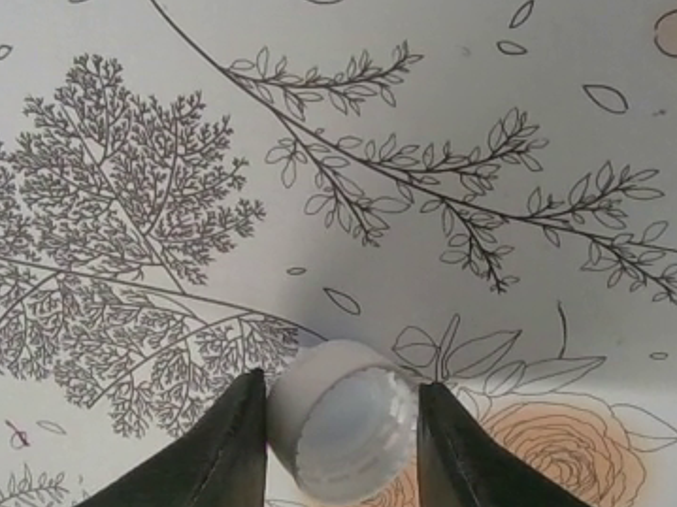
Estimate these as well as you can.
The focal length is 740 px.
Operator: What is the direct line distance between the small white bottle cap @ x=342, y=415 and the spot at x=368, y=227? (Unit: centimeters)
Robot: Approx. 4 centimeters
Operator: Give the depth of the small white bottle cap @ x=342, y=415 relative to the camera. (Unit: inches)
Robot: Approx. 6 inches
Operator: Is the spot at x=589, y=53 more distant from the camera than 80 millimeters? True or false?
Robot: True
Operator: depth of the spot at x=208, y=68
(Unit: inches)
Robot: Approx. 5 inches
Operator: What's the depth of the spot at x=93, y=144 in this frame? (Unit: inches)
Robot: Approx. 6 inches
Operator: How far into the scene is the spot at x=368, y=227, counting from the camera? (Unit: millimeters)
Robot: Approx. 144 millimeters
